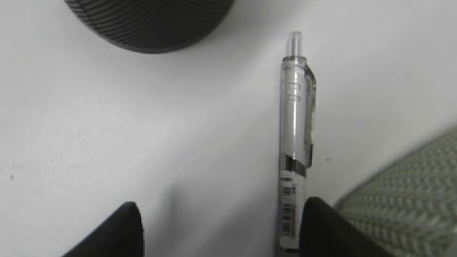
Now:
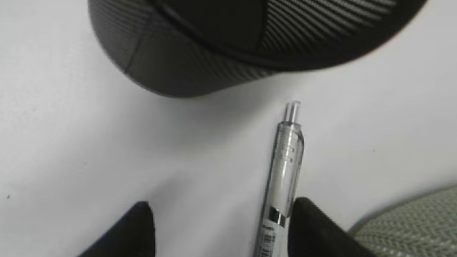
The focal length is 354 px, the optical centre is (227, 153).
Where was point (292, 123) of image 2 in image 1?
[295, 57]
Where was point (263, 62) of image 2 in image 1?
out of view
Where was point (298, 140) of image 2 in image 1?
[305, 75]
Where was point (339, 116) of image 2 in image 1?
[353, 40]
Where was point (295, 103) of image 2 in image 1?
[295, 34]
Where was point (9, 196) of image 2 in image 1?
[12, 176]
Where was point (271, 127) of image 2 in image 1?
[270, 66]
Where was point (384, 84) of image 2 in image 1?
out of view
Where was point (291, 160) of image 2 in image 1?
[300, 99]
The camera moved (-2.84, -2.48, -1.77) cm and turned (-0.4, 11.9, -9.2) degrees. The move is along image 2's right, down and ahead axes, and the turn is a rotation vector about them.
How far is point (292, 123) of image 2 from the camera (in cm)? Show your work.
In image 1: (295, 57)
Lens distortion: small
Corrected for the turn = (295, 57) rotated by (0.4, -11.9, 9.2) degrees = (235, 63)
Disparity in y = 63 - 123 = -60 px
Pixels from centre = 63 - 153 = -90 px
Depth = (focal length * move down - pixels from centre * move ahead) / disparity = (354 * (-2.48) - (-90) * (-1.77)) / (-60) = (-877.92 - 159.3) / (-60) = -1037.22 / (-60) = 17.3 cm
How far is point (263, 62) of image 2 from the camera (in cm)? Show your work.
In image 1: out of view, so can't triangulate
Depth by eye: about 6.9 cm
